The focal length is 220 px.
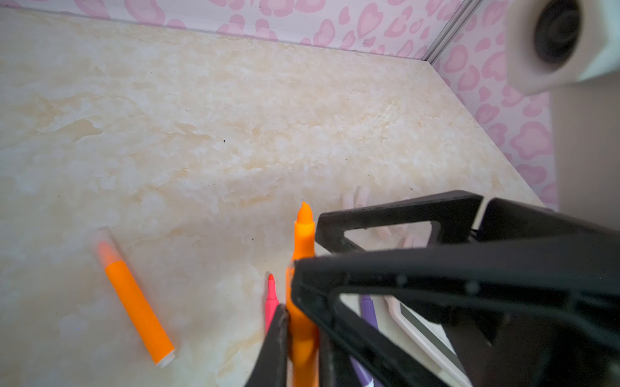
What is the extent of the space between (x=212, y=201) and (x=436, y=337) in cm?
30.0

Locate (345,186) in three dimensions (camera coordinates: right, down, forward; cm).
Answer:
(6.9, -0.9, 34.7)

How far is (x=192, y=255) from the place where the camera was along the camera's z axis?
235mm

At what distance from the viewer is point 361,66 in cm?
54.9

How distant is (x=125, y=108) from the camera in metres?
0.292

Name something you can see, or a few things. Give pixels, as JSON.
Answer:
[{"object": "pen caps", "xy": [358, 199]}, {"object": "purple pen", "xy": [366, 306]}]

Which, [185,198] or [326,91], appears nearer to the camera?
[185,198]

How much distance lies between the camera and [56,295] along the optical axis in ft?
0.618

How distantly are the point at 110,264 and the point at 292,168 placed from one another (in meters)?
0.229

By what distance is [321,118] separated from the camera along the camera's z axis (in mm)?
407

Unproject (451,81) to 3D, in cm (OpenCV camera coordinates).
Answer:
(48.1, -33.5, 69.7)

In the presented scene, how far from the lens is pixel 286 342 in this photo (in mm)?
71

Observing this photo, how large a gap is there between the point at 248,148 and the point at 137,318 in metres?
0.222

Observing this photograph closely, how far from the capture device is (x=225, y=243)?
0.251 metres

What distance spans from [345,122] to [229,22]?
0.314 meters

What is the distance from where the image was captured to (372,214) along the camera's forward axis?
0.111m

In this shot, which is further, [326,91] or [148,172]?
[326,91]

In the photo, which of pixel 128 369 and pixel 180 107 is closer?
pixel 128 369
